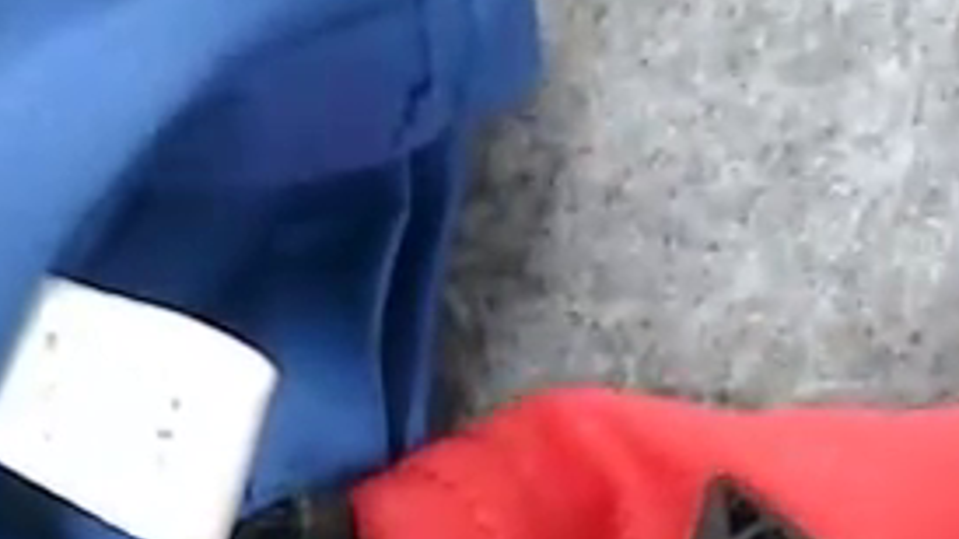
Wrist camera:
<question>How wide is the white tag, so I know how far to open the claw?</question>
<answer>About 16 millimeters.</answer>
<question>Give me the range from the camera to the white tag.</question>
<answer>About 92 millimeters.</answer>
